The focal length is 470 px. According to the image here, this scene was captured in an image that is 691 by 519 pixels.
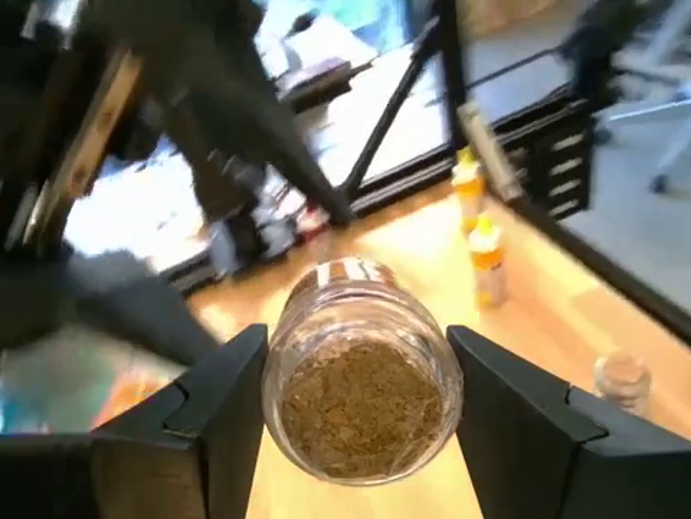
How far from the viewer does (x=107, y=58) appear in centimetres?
13.1

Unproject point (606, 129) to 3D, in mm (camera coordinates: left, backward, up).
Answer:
(-1179, -2195, 591)

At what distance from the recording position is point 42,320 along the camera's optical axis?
13.8 cm

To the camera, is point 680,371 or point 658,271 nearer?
point 680,371

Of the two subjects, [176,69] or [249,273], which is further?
[249,273]

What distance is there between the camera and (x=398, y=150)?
840mm

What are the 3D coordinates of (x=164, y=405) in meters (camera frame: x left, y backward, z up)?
(0.026, -0.065, -0.021)

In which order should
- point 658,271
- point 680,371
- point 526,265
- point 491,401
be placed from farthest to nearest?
1. point 658,271
2. point 526,265
3. point 680,371
4. point 491,401

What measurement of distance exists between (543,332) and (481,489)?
461 mm

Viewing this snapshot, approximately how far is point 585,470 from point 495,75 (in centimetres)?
339.3

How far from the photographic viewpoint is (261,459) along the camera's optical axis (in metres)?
0.473

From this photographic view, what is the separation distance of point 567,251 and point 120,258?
0.550m

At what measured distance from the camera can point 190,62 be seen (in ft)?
0.396

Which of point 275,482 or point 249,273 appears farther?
point 249,273

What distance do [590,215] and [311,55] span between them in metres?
1.217

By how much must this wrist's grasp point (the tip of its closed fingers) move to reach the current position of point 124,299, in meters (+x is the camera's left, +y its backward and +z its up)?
(0.072, -0.033, 0.008)

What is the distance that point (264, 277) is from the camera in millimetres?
697

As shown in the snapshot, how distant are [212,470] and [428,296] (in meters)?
0.536

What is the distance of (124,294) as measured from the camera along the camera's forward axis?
14.4 centimetres

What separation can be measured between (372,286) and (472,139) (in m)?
0.656

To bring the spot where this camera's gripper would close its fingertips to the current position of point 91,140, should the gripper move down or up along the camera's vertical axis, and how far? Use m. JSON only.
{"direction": "up", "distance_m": 0.057}

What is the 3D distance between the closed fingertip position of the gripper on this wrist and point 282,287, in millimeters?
567

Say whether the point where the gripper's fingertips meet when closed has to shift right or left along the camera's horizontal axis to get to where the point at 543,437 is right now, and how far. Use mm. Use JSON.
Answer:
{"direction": "right", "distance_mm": 26}

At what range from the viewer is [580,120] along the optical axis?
0.784 m

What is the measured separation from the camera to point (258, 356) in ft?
0.286

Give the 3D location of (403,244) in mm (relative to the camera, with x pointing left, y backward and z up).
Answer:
(-81, -671, 22)

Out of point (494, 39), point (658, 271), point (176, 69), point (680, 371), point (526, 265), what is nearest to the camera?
point (176, 69)
